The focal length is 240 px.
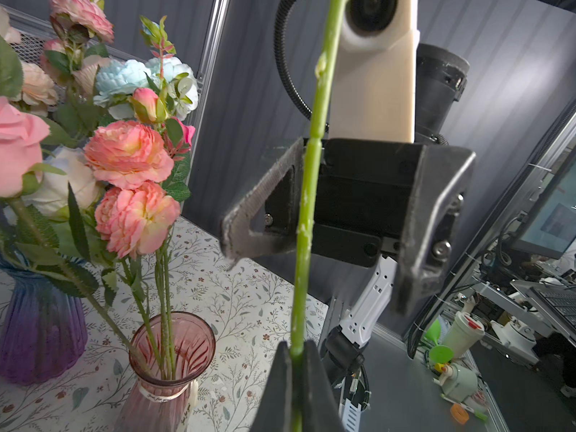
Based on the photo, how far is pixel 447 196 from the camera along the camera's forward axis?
0.087m

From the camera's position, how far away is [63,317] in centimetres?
38.3

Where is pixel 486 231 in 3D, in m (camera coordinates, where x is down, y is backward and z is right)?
(0.041, -0.669, 0.563)

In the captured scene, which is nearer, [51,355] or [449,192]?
[449,192]

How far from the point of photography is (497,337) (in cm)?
106.3

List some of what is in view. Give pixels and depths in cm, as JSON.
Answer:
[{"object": "blue-purple vase", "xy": [38, 318], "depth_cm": 36.1}]

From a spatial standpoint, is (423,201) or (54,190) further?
(54,190)

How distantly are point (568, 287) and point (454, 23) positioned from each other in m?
0.697

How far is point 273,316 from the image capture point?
2.322 feet

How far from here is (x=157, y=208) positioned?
24.6 cm

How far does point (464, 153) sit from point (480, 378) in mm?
1047

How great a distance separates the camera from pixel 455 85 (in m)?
0.168

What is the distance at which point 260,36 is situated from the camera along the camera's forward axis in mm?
773

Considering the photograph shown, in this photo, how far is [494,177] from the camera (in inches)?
25.62

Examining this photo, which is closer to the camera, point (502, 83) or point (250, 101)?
point (502, 83)

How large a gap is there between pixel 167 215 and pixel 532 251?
78.8cm

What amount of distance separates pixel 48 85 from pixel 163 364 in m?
0.399

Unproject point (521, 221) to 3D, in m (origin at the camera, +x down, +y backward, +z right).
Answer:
(0.011, -0.514, 0.511)
